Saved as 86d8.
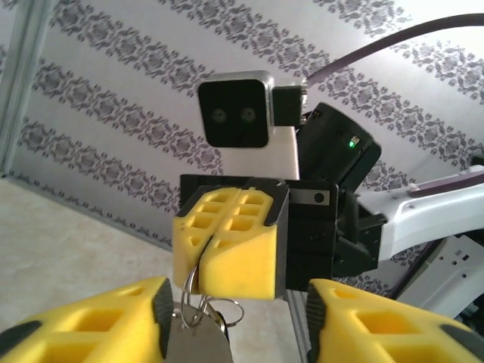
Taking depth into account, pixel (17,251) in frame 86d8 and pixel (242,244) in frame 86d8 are 49 cm apart.
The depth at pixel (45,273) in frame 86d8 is 45 cm.
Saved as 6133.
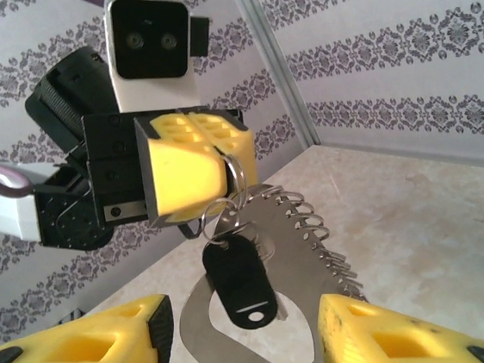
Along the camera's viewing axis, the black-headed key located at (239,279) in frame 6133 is 15 cm out.
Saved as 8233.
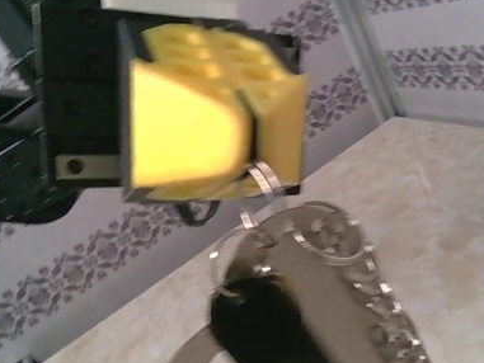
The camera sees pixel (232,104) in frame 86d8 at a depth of 18 cm.
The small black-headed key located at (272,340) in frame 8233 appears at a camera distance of 13 cm.
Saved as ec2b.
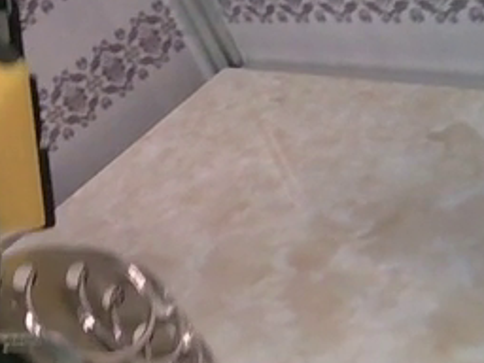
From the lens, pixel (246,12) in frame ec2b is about 87 cm away.
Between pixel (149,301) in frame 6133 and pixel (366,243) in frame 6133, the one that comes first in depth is pixel (149,301) in frame 6133.
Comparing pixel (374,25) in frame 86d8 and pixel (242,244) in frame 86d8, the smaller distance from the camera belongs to pixel (242,244) in frame 86d8.
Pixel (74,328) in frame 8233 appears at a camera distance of 79 cm.
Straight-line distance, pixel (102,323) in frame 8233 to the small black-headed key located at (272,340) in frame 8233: 68 cm.
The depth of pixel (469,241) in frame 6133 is 43 cm.
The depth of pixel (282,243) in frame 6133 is 16 cm.
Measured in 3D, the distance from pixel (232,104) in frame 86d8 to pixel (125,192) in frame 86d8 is 58 cm.
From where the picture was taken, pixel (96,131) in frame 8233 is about 19 cm away.
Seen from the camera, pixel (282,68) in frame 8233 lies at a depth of 15 cm.
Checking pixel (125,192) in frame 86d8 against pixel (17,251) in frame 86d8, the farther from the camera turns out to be pixel (125,192) in frame 86d8.
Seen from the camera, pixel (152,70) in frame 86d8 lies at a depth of 61 cm.
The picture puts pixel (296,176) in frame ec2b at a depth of 65 cm.
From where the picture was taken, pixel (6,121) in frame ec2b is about 13 cm away.
